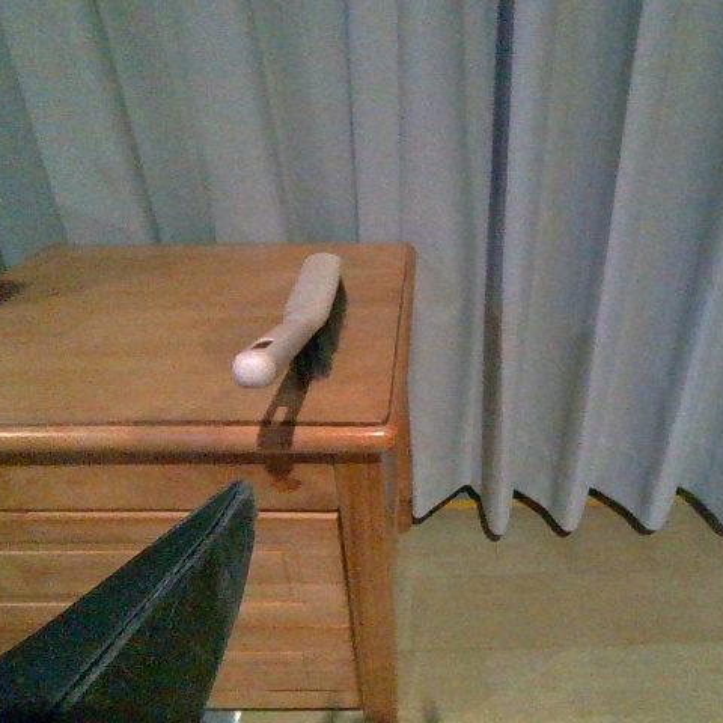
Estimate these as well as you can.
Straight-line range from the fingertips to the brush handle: 28.1 centimetres.
